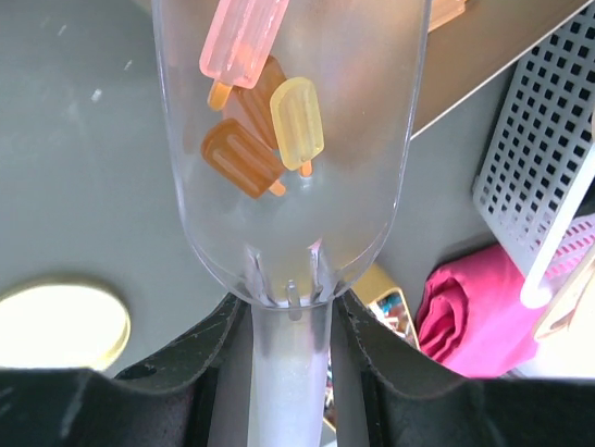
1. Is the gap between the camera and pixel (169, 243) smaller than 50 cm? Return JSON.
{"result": true}
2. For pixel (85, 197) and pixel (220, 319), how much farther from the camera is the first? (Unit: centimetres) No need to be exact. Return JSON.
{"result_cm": 12}
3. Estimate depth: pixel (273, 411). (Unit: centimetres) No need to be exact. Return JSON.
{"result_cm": 13}
